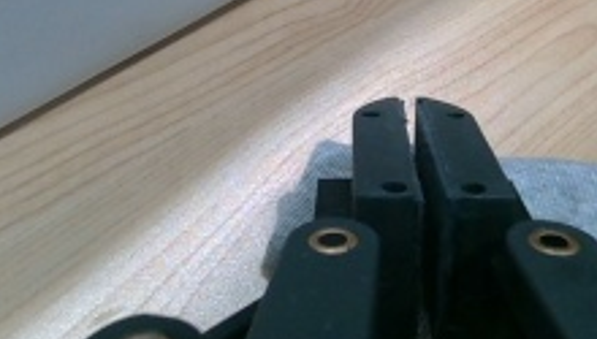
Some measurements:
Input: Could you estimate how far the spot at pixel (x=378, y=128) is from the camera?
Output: Depth: 9.6 cm.
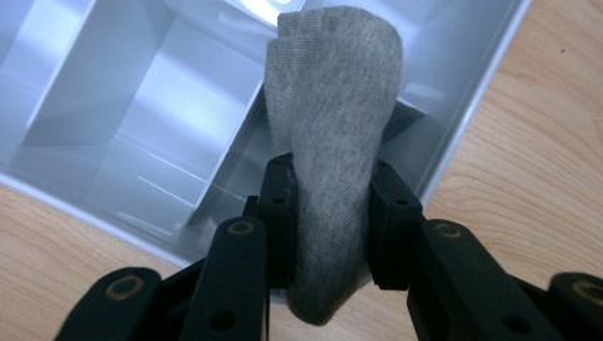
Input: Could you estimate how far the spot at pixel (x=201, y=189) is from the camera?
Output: Depth: 15.6 cm.
